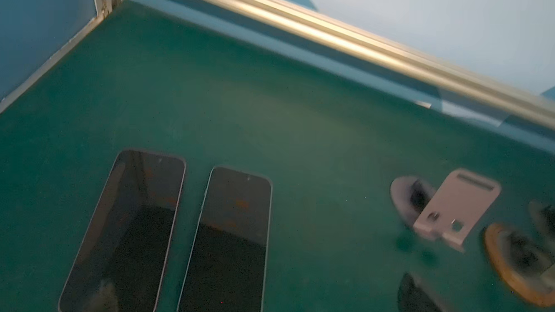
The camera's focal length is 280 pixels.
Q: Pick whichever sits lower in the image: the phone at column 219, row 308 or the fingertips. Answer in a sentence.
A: In the image, the phone at column 219, row 308 appears lower than the fingertips.
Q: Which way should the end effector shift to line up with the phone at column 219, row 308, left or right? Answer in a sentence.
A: In the photo, the phone at column 219, row 308 is found to the left of the gripper.
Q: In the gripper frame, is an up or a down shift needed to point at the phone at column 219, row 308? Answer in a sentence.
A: In the gripper frame, the vertical direction toward the phone at column 219, row 308 is down.
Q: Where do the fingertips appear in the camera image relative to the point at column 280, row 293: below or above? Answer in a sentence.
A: The fingertips appear above the point at column 280, row 293 in the camera image.
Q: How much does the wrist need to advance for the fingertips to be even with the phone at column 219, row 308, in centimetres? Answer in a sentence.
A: The remaining forward travel before the fingers are even with the phone at column 219, row 308 is 8.7 centimetres.
